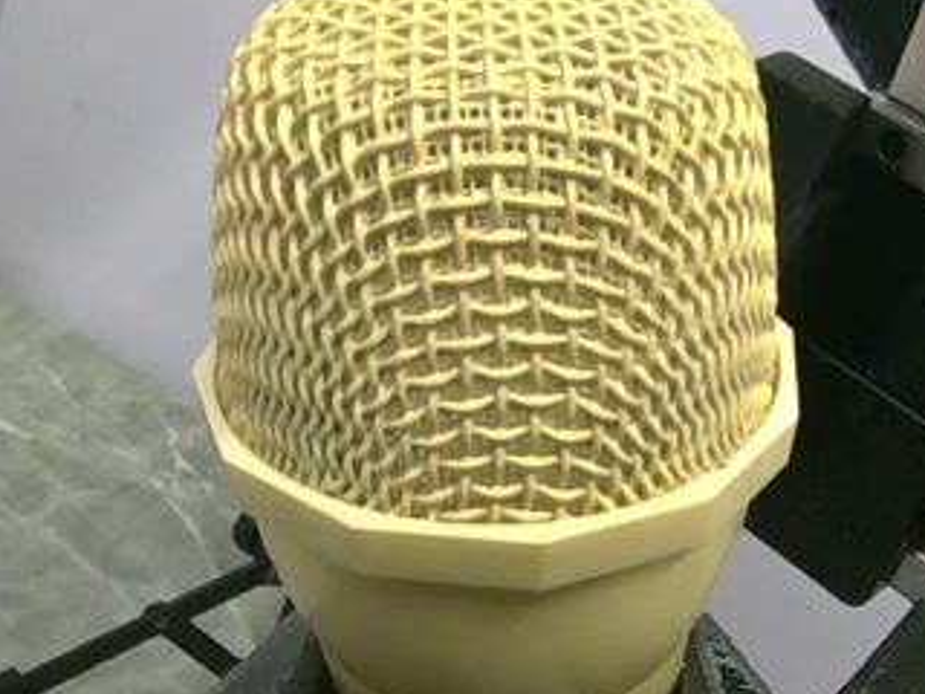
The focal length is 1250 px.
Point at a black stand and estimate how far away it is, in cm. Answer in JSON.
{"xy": [10, 692], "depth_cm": 40.8}
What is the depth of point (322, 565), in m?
0.10
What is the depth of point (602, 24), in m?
0.09
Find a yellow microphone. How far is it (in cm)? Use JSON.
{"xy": [495, 374], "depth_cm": 8.8}
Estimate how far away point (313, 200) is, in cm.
8.7
